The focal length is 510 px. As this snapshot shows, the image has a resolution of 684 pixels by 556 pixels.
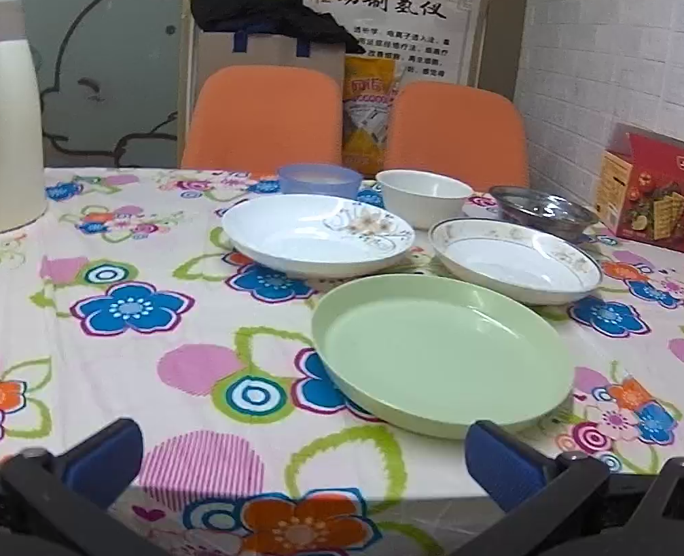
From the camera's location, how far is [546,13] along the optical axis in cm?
132.0

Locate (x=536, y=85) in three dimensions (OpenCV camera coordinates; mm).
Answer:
(613, -606, 1427)

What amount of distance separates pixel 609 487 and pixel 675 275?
24.37 inches

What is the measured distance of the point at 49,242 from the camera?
17.86 inches

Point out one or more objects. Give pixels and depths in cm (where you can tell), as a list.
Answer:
- blue bowl (319, 181)
- white flower-print plate (316, 235): 52.1 cm
- flowered tablecloth (135, 310): 35.7 cm
- gold-rimmed plate (518, 259): 52.2 cm
- green plate (443, 356): 34.8 cm

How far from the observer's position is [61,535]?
0.063 m

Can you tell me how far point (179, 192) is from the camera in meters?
0.630

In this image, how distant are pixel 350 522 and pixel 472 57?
162.9 centimetres

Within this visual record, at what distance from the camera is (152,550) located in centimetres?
6.0

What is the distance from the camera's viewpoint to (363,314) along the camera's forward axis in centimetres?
38.4

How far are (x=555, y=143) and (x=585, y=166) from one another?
0.179m

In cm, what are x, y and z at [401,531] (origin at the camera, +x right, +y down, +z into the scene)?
(3.2, 13.1, 24.0)

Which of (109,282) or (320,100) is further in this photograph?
(320,100)

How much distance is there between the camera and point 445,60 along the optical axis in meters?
1.548

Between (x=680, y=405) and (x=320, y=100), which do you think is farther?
(x=320, y=100)

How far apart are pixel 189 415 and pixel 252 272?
19.0cm

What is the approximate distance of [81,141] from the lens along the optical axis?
5.273 ft
